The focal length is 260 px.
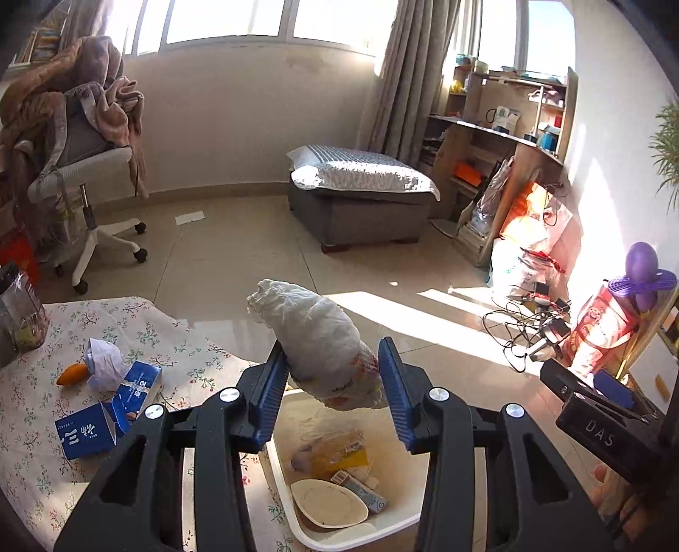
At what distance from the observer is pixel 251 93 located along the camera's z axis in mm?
1226

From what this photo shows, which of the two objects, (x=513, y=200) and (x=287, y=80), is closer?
(x=513, y=200)

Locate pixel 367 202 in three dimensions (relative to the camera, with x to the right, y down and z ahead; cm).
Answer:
(13.5, -32.4, 104.5)

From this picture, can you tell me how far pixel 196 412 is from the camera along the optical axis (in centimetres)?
7.0

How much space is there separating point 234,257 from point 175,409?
835 millimetres

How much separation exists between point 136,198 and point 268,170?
3.121 feet

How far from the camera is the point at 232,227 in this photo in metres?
1.233

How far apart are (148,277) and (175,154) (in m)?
0.953

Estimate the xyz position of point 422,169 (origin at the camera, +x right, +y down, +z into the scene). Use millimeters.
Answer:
(576, -734, 1547)

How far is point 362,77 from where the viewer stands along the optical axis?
52.27 inches

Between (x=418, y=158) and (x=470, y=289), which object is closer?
(x=470, y=289)

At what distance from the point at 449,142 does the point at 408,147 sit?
0.879 feet

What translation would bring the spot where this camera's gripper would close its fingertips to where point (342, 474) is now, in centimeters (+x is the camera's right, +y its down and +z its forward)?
(1.5, 32.3, 26.0)

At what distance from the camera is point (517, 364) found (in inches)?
28.33

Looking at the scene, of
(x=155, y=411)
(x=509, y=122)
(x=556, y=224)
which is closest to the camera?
(x=155, y=411)

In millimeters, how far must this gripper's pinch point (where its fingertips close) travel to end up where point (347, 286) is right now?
836

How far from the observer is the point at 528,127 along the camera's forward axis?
102.8 cm

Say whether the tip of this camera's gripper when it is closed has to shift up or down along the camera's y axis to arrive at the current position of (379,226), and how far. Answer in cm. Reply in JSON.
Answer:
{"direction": "up", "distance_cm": 27.9}

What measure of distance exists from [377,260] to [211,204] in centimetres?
106.8

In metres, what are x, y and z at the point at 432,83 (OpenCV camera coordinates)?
(0.617, -1.251, 1.217)

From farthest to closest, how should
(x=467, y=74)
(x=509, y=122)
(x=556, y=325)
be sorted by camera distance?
1. (x=467, y=74)
2. (x=509, y=122)
3. (x=556, y=325)

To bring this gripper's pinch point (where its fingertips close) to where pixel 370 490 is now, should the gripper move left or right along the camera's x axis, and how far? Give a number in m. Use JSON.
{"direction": "right", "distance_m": 0.067}

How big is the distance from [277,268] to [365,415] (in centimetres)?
70.6

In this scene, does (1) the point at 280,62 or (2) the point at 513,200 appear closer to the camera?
(2) the point at 513,200

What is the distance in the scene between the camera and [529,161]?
0.897 m

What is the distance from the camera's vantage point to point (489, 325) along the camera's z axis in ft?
2.858

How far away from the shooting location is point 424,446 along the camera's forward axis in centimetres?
6.0
